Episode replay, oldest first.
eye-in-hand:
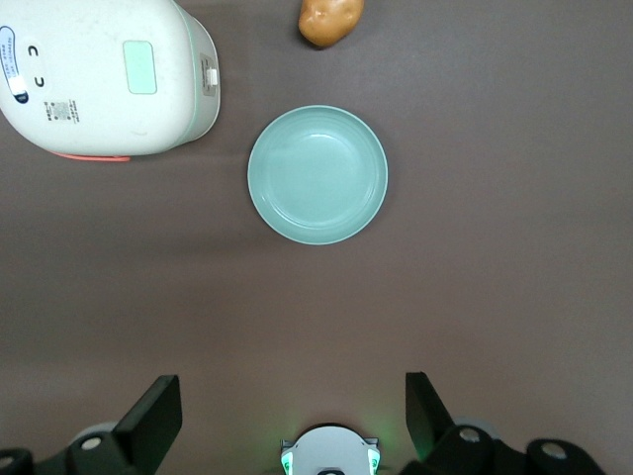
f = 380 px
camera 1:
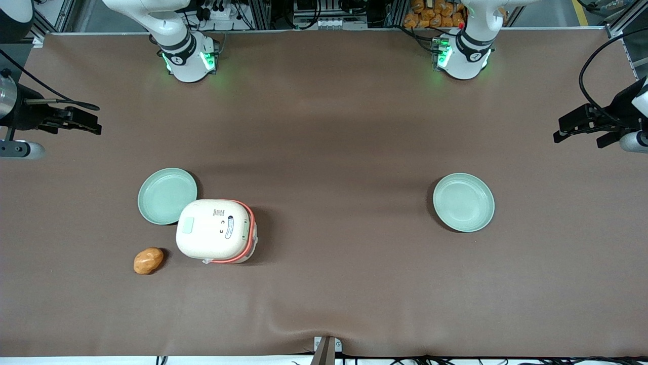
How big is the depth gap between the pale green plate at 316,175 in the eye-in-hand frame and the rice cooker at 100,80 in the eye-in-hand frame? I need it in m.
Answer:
Roughly 0.209 meters farther from the camera.
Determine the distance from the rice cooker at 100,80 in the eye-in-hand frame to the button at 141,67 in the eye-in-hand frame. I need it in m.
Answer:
About 0.041 meters apart.
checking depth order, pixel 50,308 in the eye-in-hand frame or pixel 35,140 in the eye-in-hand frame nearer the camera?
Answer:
Pixel 35,140 in the eye-in-hand frame is nearer the lens.
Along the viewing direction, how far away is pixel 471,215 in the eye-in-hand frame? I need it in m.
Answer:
Estimated at 0.581 meters.
